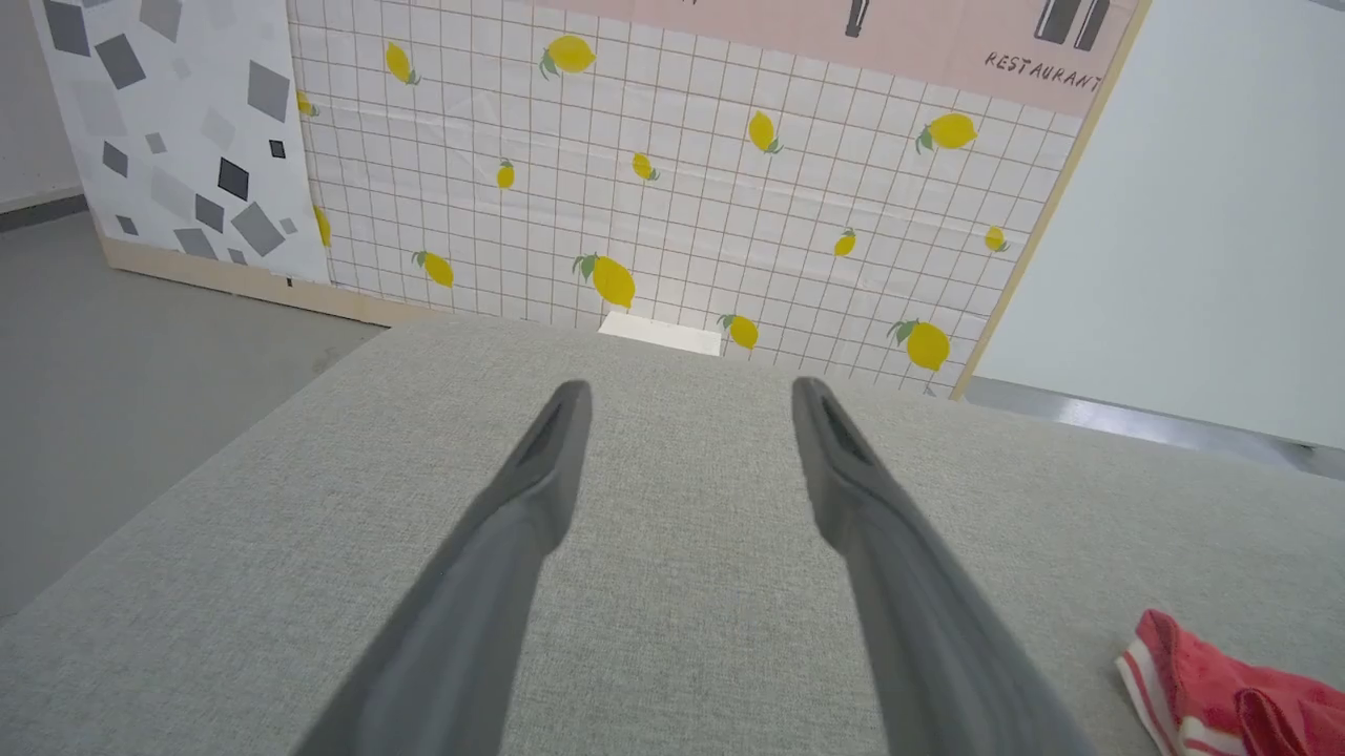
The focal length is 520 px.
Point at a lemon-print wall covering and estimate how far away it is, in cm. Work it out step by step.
Position in the image: (581, 166)
Edges: (306, 115), (1024, 242)
Span in pixels = sqrt((1024 - 306)^2 + (242 - 115)^2) = 729 px
Real span ≈ 124.7 cm
Depth = focal length * real span / span in pixels = 520 * 124.7 / 729 = 88.9 cm
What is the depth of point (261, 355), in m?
0.964
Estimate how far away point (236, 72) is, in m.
0.852
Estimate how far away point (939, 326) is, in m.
0.928
